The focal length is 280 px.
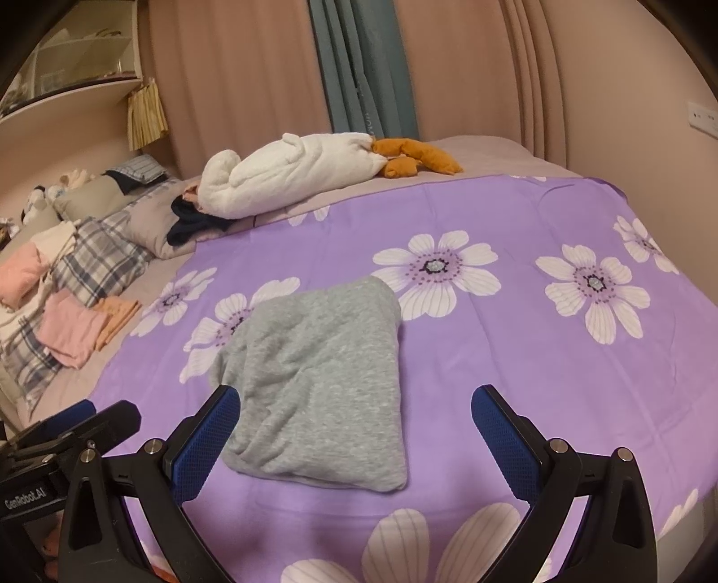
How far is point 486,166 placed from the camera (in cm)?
74.7

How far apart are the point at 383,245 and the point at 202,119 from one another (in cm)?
149.7

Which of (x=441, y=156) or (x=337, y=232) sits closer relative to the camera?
(x=337, y=232)

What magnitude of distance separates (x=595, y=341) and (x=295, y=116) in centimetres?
153.1

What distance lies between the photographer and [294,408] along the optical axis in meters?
0.224

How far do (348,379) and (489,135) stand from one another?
147.3cm

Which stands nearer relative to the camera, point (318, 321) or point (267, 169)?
point (318, 321)

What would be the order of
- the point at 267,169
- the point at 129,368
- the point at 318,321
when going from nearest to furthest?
1. the point at 318,321
2. the point at 129,368
3. the point at 267,169

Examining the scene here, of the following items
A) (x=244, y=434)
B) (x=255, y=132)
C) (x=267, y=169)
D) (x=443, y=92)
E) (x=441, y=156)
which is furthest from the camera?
(x=255, y=132)

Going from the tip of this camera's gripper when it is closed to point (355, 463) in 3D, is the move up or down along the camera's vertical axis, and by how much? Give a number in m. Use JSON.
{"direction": "down", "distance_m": 0.078}

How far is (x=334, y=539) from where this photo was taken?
170 mm

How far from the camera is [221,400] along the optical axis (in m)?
0.095

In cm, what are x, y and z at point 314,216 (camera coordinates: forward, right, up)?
(69.1, -11.4, 24.0)

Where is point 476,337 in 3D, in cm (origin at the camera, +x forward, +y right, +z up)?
(32.3, 14.7, -3.5)

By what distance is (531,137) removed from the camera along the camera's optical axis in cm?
106.3

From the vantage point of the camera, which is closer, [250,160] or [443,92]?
[250,160]

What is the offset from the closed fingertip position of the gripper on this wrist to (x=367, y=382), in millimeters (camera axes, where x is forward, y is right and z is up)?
(92, 6, -24)

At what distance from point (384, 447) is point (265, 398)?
4.65 inches

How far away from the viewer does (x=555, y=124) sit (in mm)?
972

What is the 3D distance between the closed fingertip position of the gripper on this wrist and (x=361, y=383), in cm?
9.7

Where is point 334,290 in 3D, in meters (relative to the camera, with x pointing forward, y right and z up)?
(0.333, -0.029, 0.022)

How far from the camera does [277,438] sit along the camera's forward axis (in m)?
0.200

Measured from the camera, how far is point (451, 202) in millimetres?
590

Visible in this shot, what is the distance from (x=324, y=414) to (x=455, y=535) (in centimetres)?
15.2

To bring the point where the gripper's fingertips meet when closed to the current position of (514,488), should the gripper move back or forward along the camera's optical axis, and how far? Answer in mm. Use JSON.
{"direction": "back", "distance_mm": 63}

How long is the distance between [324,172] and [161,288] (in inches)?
22.08

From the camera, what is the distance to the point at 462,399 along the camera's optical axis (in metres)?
0.259
